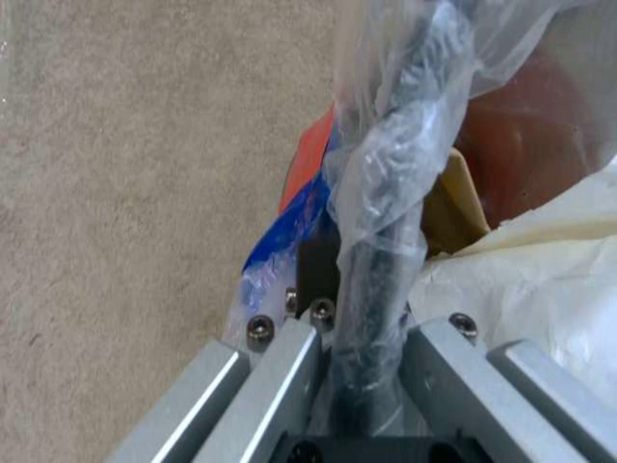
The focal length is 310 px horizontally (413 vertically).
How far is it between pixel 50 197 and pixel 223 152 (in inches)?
9.46

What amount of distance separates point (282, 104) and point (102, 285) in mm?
314

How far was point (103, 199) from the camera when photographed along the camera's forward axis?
43.3 cm

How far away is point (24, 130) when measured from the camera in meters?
0.448

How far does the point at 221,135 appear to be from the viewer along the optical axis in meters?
0.465

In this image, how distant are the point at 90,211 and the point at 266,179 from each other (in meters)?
0.243

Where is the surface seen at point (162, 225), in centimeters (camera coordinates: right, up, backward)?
(-20.1, 0.6, -43.2)

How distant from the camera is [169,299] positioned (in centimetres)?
41.3

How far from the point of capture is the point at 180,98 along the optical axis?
47.1cm

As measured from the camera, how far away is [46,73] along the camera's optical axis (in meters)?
0.467

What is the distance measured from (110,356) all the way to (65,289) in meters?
0.092

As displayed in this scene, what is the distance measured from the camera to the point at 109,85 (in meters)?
0.468

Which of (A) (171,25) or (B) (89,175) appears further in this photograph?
(A) (171,25)

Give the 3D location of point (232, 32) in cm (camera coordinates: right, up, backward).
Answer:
(-12.0, 23.8, -49.9)

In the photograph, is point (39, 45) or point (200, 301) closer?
point (200, 301)

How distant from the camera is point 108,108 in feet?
1.510

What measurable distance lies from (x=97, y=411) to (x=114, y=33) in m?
0.414

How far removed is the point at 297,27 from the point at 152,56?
230 millimetres

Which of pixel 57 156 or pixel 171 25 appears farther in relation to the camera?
pixel 171 25

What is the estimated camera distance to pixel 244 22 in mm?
504

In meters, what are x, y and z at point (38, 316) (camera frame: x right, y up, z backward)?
(-0.346, -0.082, -0.400)
